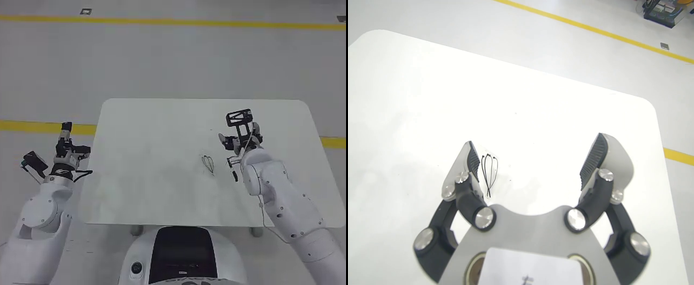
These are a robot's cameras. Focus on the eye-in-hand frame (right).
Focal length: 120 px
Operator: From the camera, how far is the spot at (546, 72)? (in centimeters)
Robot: 128 cm
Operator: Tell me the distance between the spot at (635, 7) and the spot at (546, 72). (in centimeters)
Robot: 214 cm
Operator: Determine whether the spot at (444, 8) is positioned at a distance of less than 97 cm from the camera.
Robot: no
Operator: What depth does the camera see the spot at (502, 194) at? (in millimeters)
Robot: 283 mm
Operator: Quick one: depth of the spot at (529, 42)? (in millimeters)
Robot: 1399 mm
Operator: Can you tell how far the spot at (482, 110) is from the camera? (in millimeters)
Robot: 346 mm
